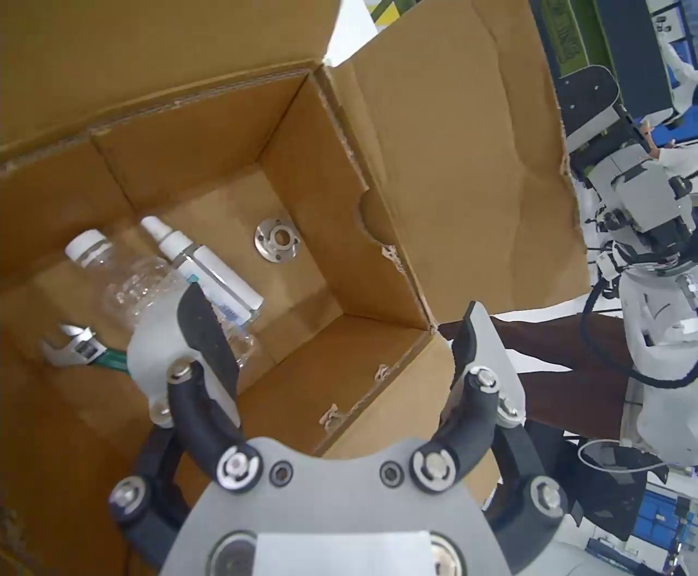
What vertical direction in the picture is the cardboard box located at column 236, row 93 from the round metal fitting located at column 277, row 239, up or down? Up.
Is the round metal fitting narrow enough relative to a 4 in gripper opening? Reply YES or NO. YES.
Would a robot that picked up the round metal fitting and carried it to the cardboard box located at column 236, row 93 need to move it farther from the camera or closer to the camera? Closer.
